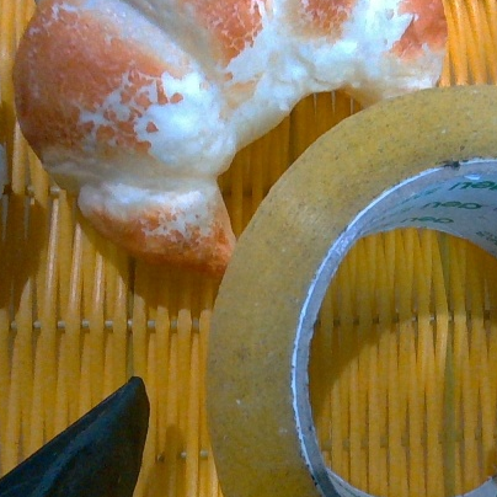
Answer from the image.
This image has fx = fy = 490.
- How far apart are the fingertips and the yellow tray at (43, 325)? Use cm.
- about 7.7 centimetres
